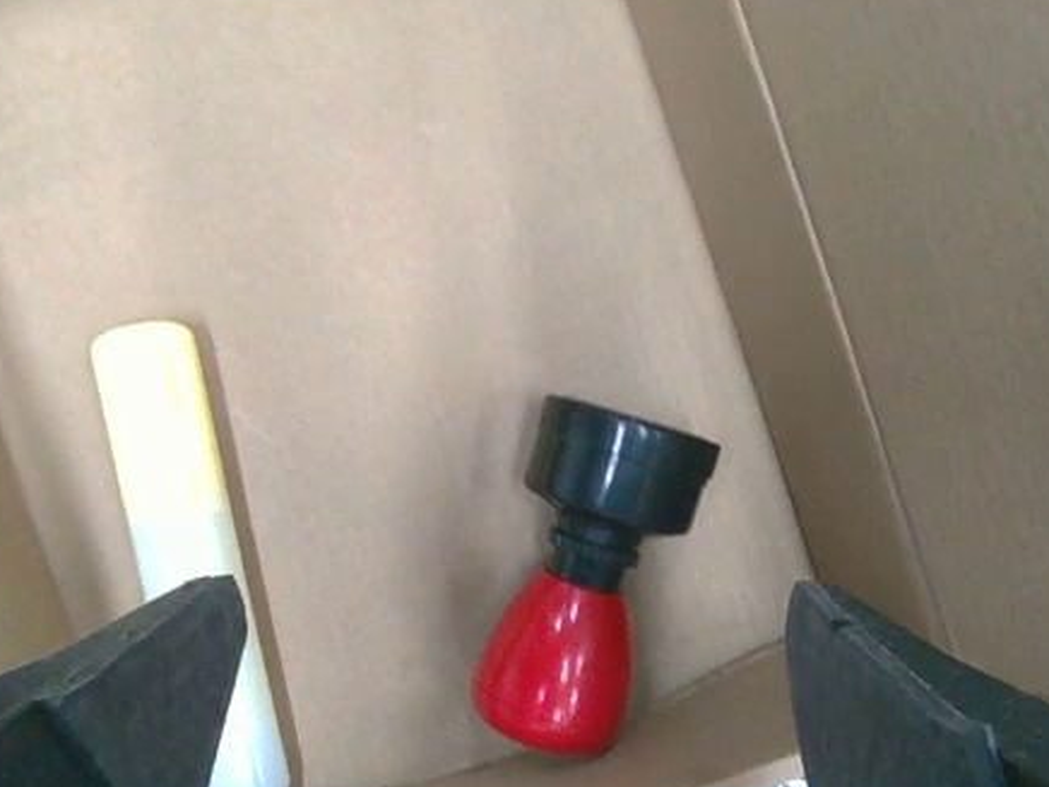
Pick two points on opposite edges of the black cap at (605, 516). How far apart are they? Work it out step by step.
Actual span ≈ 3.9 cm
Edge pixels: (586, 583), (635, 417)
Span in pixels = √((635 − 586)² + (583 − 417)²) = 173 px
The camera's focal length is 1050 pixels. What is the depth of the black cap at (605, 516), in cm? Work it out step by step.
Distance from the camera = focal length × actual span / span in pixels = 1050 × 3.9 / 173 = 23.7 cm
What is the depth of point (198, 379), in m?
0.254
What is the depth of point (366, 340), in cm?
25.6
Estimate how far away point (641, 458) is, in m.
0.221
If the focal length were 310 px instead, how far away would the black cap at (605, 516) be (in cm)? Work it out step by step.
Distance from the camera = focal length × actual span / span in pixels = 310 × 3.9 / 173 = 7.0 cm
